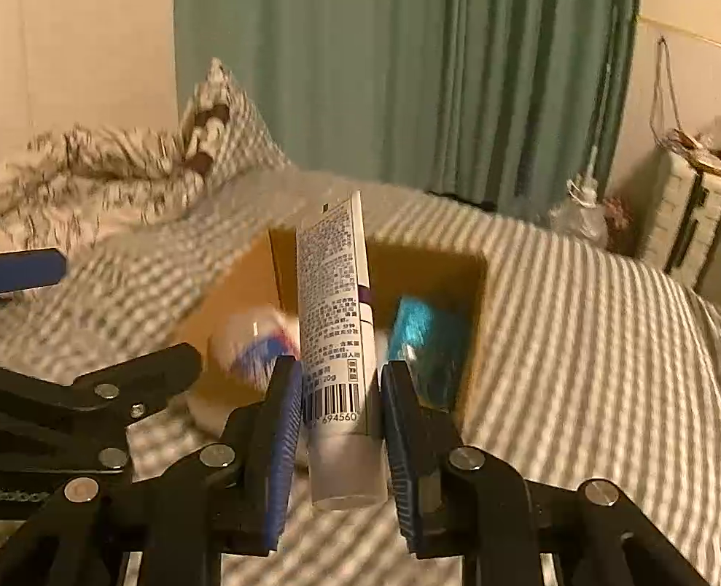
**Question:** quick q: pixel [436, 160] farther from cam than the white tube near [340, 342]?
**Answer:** yes

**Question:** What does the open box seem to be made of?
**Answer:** It seems to be made of cardboard.

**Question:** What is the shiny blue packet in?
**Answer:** Box

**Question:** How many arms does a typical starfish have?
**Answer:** A typical starfish has five arms.

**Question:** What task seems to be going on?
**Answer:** Moving a tube with a gripper

